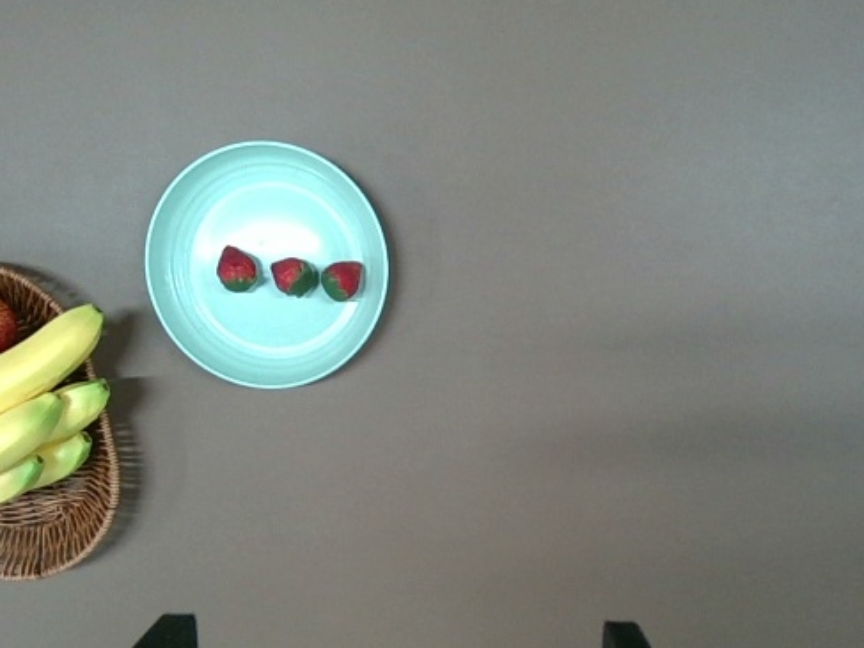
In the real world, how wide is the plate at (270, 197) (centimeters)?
19.6 centimeters
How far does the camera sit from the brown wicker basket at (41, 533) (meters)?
0.618 meters, roughly.
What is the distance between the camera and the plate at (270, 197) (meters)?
It's roughly 0.565 meters from the lens.
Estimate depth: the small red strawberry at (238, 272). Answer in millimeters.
The small red strawberry at (238, 272) sits about 550 millimeters away.
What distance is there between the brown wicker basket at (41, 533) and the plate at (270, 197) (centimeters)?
They're about 36.6 centimeters apart.
